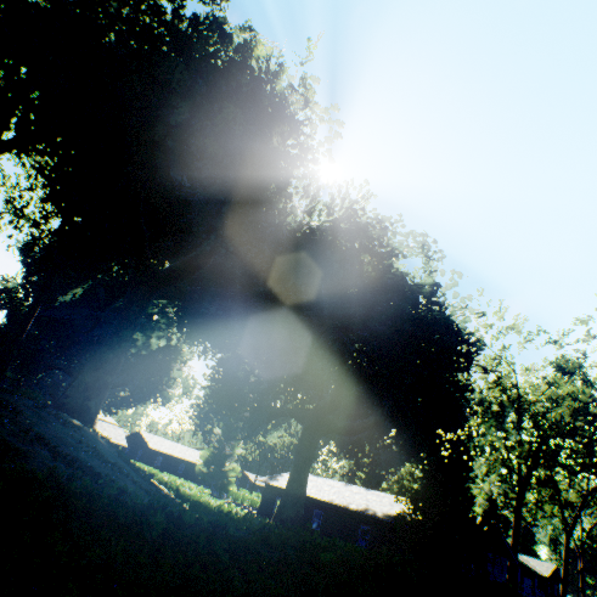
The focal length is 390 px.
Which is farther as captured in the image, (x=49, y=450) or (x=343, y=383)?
(x=343, y=383)

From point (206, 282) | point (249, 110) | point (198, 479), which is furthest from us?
point (198, 479)

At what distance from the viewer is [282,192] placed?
2469 centimetres

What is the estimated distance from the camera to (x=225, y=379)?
32.7m

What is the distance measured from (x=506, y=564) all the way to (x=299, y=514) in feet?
61.6

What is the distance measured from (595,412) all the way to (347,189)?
3011 centimetres

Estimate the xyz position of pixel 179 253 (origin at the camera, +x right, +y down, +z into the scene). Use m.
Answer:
(-8.75, -3.28, 28.34)

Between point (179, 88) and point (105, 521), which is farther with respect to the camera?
point (179, 88)

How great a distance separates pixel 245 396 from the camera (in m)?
32.6

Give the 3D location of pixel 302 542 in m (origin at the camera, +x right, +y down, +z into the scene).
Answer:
(0.08, 5.40, 8.48)

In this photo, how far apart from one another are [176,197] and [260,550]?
27.6 meters

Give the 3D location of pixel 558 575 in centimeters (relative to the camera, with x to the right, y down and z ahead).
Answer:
(4838, 5165, 7288)

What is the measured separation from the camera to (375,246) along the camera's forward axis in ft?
80.1

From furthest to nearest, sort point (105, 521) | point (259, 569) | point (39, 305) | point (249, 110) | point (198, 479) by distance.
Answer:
point (198, 479) → point (39, 305) → point (249, 110) → point (259, 569) → point (105, 521)

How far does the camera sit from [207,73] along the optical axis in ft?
57.0

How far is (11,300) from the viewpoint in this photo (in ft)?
159

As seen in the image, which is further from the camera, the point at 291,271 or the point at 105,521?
the point at 291,271

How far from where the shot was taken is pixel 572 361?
118 ft

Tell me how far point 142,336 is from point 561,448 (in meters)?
39.8

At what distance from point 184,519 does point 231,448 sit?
72.7 m

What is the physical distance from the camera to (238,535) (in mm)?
6284

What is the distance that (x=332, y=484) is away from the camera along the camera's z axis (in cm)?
3961

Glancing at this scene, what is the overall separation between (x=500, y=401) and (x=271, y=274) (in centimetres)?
2182
